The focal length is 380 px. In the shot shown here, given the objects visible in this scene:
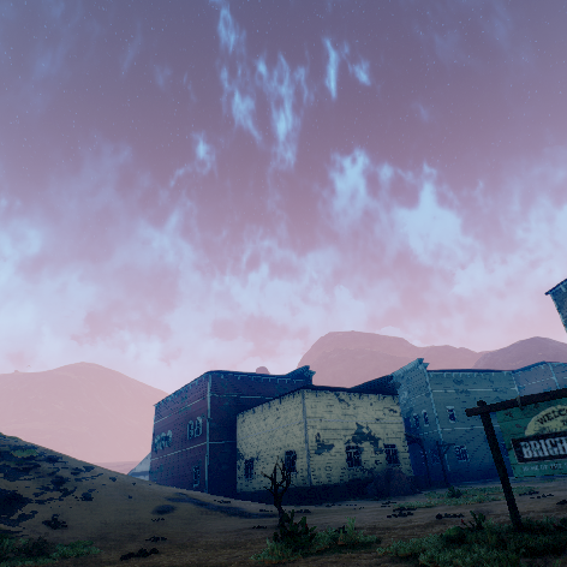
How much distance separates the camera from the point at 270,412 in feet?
99.5

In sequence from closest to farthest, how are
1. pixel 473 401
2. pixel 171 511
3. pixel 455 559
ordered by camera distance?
pixel 455 559 → pixel 171 511 → pixel 473 401

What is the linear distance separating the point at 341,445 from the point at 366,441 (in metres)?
2.55

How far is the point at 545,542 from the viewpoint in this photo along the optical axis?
212 inches

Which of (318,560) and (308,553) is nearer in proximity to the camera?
(318,560)

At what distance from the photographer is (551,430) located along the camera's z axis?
6.41m

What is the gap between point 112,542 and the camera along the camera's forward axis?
11710mm

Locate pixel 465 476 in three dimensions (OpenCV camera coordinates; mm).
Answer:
(18821, 19898, 38900)

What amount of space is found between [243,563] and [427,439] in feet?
136

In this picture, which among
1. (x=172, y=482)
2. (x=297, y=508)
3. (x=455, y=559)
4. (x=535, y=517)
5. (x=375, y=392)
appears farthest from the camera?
(x=172, y=482)

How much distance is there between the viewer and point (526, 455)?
6.66 m

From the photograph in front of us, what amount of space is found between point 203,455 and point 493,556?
3285 centimetres

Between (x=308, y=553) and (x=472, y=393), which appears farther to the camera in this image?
(x=472, y=393)

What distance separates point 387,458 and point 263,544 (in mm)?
23410

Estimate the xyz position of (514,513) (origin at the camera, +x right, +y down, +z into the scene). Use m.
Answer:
(4.13, 4.10, 6.69)

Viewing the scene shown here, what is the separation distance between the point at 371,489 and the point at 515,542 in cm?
2244

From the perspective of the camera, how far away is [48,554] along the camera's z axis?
1020cm

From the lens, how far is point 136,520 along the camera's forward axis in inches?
563

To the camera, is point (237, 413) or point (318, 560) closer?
point (318, 560)

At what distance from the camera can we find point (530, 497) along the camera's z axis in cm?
1266

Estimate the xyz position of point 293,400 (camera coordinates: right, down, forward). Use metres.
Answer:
(0.84, 8.56, 28.09)

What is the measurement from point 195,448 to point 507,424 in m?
33.6

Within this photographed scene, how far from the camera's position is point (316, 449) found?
26.1 m
